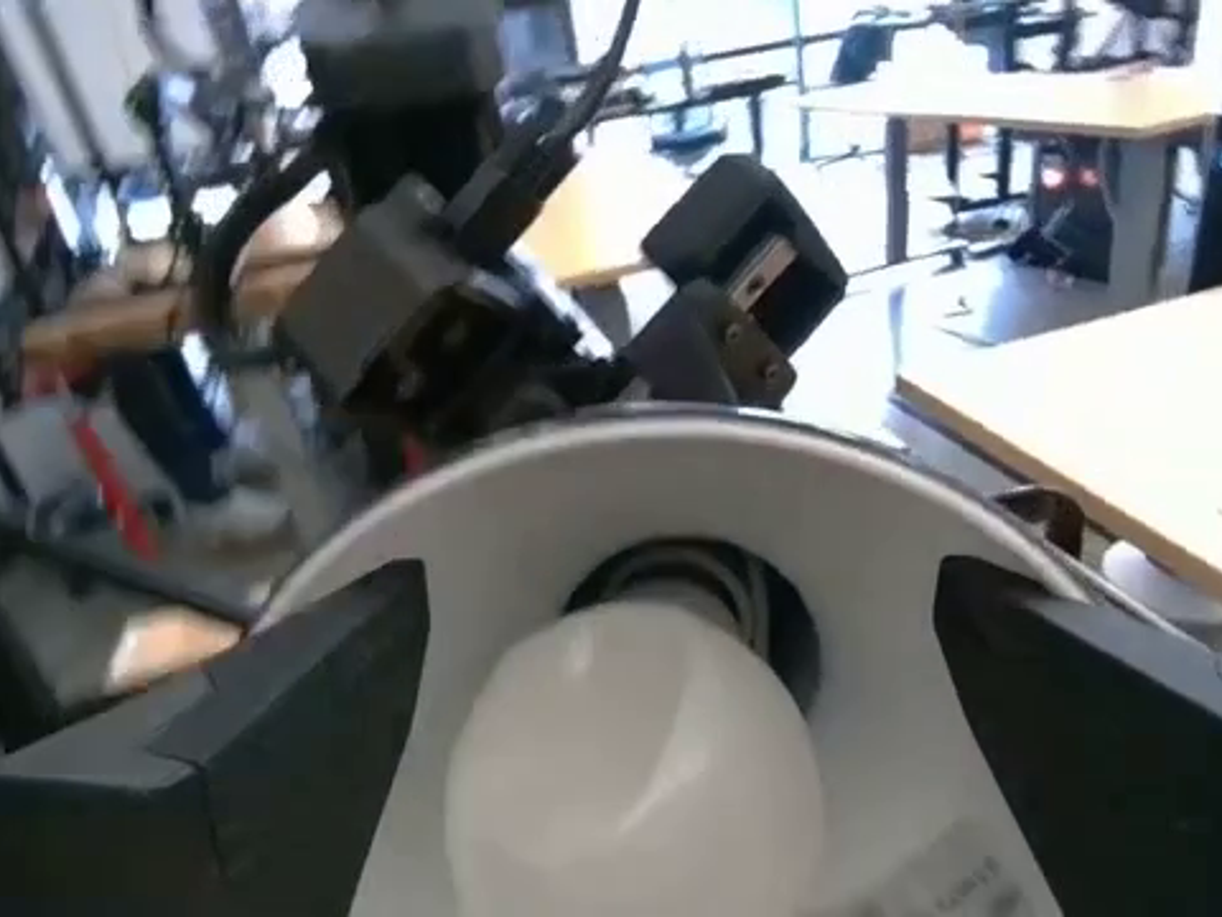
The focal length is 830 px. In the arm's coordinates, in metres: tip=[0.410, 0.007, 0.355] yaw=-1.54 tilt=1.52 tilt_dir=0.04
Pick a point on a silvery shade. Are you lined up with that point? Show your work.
Silvery shade: pixel (663, 472)
Spot straight below the gripper: (728, 706)
Gap right in the image ≈ -0.005 m
Gap up in the image ≈ 0.011 m
Image right, in the arm's axes = (cos(yaw), sin(yaw)) = (cos(-1.54), sin(-1.54)) = (0.031, -1.000)
Image up, in the arm's axes = (-sin(yaw), cos(yaw)) = (1.000, 0.031)
Move = gap right * image right + gap up * image up = -0.005 * (0.031, -1.000) + 0.011 * (1.000, 0.031) = (0.011, 0.005) m
New position = tip + move = (0.410, 0.007) + (0.011, 0.005) = (0.421, 0.012) m
Distance to move = sqrt(0.011^2 + 0.005^2) = 0.012 m
Lined up (within 0.02 m)? 0.012 < 0.02, so yes
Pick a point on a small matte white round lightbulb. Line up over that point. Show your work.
Small matte white round lightbulb: pixel (622, 739)
Spot straight below the gripper: (728, 706)
Gap right in the image ≈ -0.016 m
Gap up in the image ≈ -0.003 m
Image right, in the arm's axes = (cos(yaw), sin(yaw)) = (cos(-1.54), sin(-1.54)) = (0.031, -1.000)
Image up, in the arm's axes = (-sin(yaw), cos(yaw)) = (1.000, 0.031)
Move = gap right * image right + gap up * image up = -0.016 * (0.031, -1.000) + (-0.003) * (1.000, 0.031) = (-0.003, 0.016) m
New position = tip + move = (0.410, 0.007) + (-0.003, 0.016) = (0.407, 0.023) m
Distance to move = sqrt((-0.003)^2 + 0.016^2) = 0.016 m
Lined up before the move (within 0.02 m)? 0.016 < 0.02, so yes
